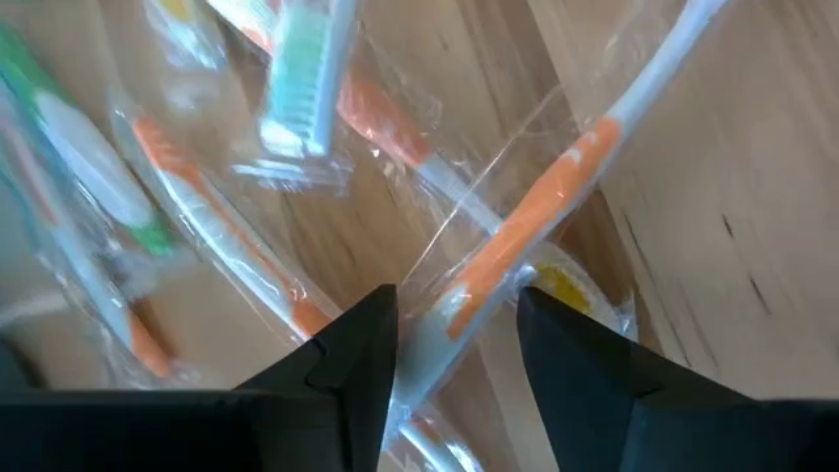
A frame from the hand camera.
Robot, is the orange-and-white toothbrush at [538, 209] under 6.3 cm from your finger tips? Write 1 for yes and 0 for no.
1

